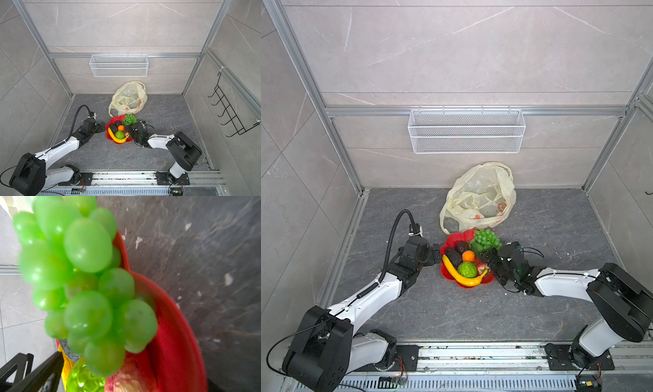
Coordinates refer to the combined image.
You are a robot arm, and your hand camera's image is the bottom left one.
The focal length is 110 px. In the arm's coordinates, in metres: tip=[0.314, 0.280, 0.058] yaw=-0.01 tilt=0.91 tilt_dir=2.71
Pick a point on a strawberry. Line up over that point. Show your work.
Strawberry: pixel (130, 375)
Where the gripper would land: (147, 337)
Gap right in the picture ≈ 0.014 m (as if seen from straight overhead; perspective puts the point's pixel left of the landing spot)
Gap up in the picture ≈ -0.009 m
Picture right, in the arm's axes = (cos(yaw), sin(yaw)) = (cos(-0.01), sin(-0.01)) = (1.000, -0.010)
Picture up, in the arm's axes = (-sin(yaw), cos(yaw)) = (0.010, 1.000)
Move = gap right · picture right + gap up · picture up = 0.014 · (1.000, -0.010) + (-0.009) · (0.010, 1.000) = (0.014, -0.009) m
Goal = tip + move = (0.314, 0.280) + (0.014, -0.009) = (0.328, 0.271) m
Distance to move = √(0.014² + (-0.009)²) = 0.017 m
Lined up already (within 0.02 m)? 0.017 < 0.02, so yes
